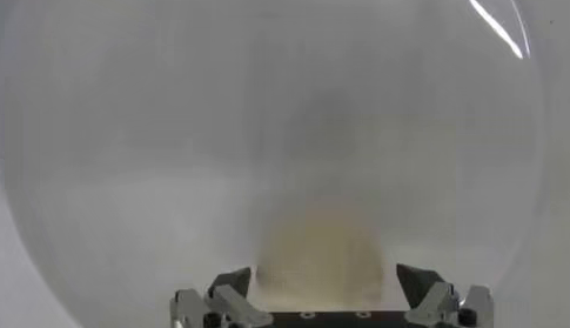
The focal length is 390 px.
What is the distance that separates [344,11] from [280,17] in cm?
4.0

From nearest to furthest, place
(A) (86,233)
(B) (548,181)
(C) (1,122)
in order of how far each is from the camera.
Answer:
(C) (1,122)
(A) (86,233)
(B) (548,181)

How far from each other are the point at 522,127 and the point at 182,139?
21.6 centimetres

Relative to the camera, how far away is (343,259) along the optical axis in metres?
0.246

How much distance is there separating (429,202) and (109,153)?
20.0 centimetres

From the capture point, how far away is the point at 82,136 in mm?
216

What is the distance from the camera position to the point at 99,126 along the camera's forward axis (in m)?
0.219

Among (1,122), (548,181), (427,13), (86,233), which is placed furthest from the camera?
(548,181)

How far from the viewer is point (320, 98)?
0.793 ft

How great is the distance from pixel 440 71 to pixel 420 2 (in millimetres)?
44

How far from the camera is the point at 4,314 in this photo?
8.81 inches

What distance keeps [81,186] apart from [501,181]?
0.259m

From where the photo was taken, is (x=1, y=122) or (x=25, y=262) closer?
(x=1, y=122)

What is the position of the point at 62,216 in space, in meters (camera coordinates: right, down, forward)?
(-0.119, 0.029, 0.213)

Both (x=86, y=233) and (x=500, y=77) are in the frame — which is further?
(x=500, y=77)

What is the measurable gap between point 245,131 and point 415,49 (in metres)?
0.120

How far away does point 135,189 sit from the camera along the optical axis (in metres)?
0.226

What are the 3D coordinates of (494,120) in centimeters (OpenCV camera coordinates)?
(13.8, -2.9, 24.8)

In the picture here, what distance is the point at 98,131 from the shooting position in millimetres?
219

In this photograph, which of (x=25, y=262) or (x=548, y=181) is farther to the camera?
(x=548, y=181)

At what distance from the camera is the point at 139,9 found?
0.218m

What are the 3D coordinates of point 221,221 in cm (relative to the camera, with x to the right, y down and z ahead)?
(-3.8, 3.5, 23.6)

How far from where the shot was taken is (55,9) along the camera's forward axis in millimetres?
202
